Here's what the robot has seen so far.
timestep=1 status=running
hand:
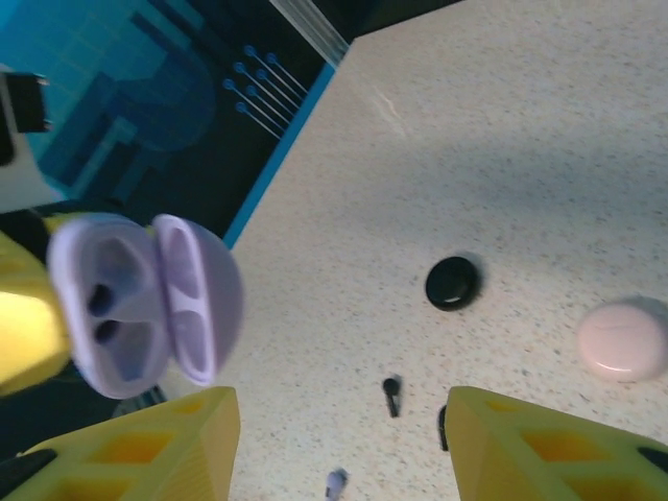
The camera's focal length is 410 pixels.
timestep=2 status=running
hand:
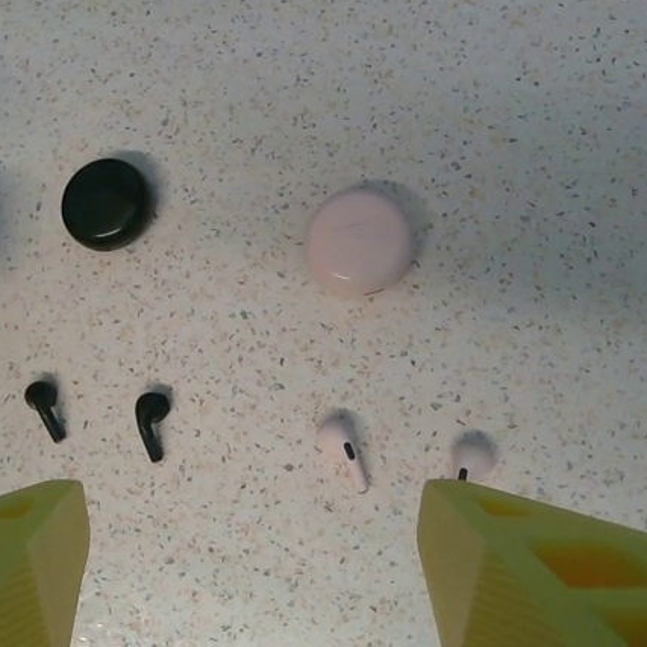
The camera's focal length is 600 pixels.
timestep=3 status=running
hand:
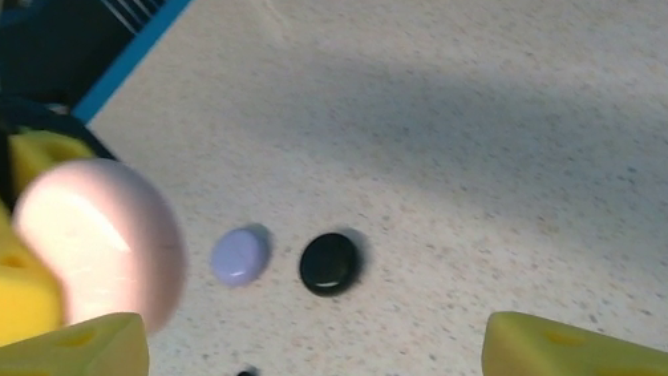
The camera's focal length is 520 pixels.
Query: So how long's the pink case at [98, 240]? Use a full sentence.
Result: From one end to the other, the pink case at [98, 240] is roughly 4.6 cm.
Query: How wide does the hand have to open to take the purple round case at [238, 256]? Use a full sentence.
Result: In reality, the purple round case at [238, 256] is 4.7 cm wide.
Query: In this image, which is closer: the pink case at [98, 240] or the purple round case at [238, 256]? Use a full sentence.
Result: In the depth comparison of the pink case at [98, 240] and the purple round case at [238, 256], the closer one is the pink case.
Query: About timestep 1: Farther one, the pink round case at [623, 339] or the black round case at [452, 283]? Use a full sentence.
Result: In terms of distance to the camera, between the pink round case at [623, 339] and the black round case at [452, 283] the larger belongs to the black round case.
